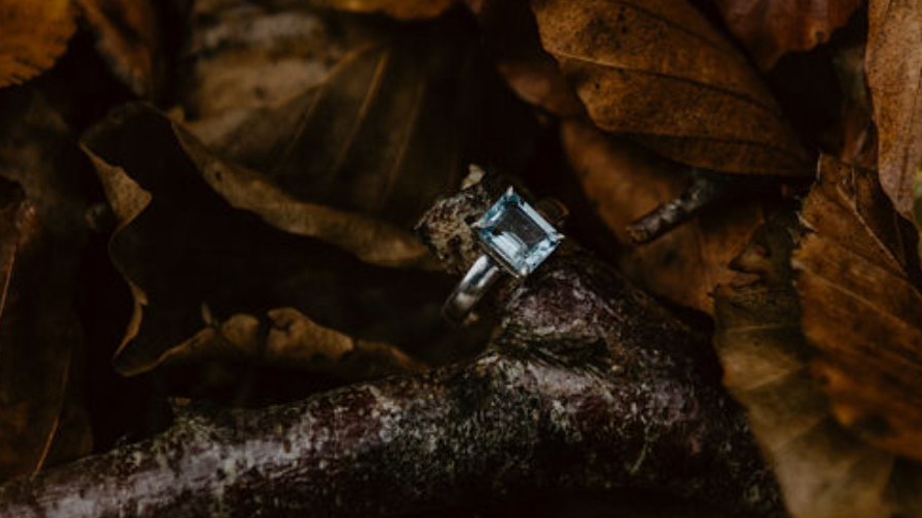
The engagement ring at pixel 507,246 lies at roughly 8.8 in from the camera.
In the real scene, the engagement ring at pixel 507,246 and the surface at 1,25 are separated by 3.0 in, point to point.
Seen from the camera, the surface at 197,486 lies at a depth of 8.5 in.
